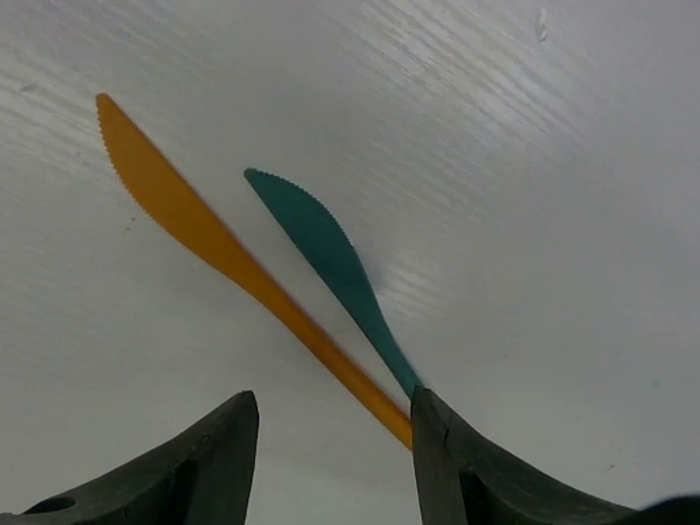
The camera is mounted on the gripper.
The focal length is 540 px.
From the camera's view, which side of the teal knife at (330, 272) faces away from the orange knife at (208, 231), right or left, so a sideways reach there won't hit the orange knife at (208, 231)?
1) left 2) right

2

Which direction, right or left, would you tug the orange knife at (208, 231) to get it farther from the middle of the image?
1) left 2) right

1

